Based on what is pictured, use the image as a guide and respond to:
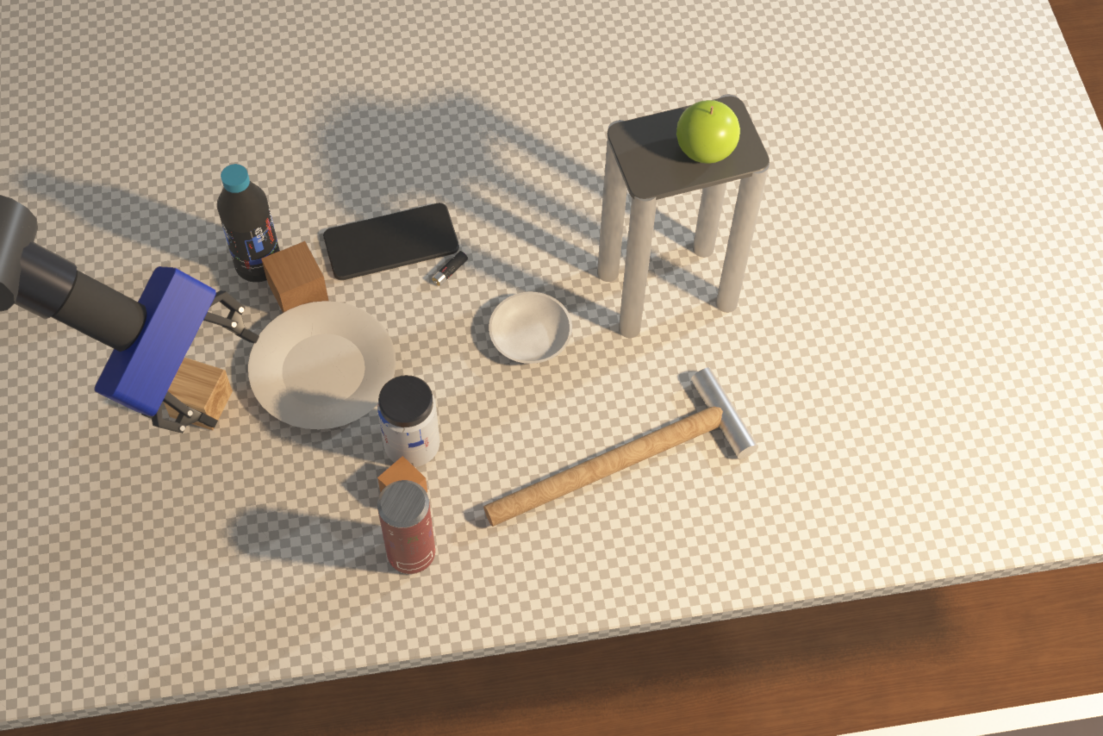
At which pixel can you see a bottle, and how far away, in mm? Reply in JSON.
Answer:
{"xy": [246, 222], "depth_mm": 1759}

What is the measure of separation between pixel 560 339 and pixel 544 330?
25 mm

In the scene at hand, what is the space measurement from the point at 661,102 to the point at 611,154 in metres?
0.38

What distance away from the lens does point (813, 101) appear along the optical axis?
79.25 inches

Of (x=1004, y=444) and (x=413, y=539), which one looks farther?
(x=1004, y=444)

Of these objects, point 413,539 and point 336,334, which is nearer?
point 413,539

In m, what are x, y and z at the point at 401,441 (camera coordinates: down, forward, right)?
(0.080, 1.687, -0.162)

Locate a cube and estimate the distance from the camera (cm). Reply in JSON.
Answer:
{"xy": [295, 277], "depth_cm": 180.5}

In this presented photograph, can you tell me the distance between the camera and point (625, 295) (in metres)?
1.76

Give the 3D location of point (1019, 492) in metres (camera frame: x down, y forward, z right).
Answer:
(0.139, 1.745, 0.525)

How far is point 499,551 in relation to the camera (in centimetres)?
170.2

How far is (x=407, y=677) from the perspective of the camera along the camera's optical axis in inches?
98.47

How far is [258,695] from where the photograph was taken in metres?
2.48

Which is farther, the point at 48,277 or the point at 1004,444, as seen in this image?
the point at 1004,444

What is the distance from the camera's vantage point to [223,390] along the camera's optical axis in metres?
1.76

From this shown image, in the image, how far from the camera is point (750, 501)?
1735 millimetres

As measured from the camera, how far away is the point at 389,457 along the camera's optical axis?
174.3 centimetres

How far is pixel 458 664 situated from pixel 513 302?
34.62 inches

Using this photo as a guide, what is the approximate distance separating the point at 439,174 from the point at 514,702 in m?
0.95
